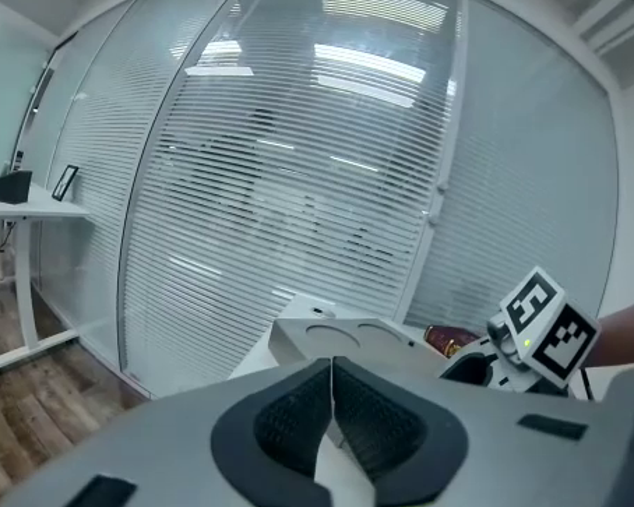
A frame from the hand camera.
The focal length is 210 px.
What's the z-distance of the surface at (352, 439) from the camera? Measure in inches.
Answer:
3.3 inches.
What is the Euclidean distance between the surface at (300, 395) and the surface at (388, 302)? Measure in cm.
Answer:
56.9 centimeters.
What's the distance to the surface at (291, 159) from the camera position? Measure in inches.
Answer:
23.9 inches.
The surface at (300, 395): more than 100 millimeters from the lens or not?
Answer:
No.
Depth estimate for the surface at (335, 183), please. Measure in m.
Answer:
0.596 meters.
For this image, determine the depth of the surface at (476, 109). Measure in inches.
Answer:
20.9 inches.
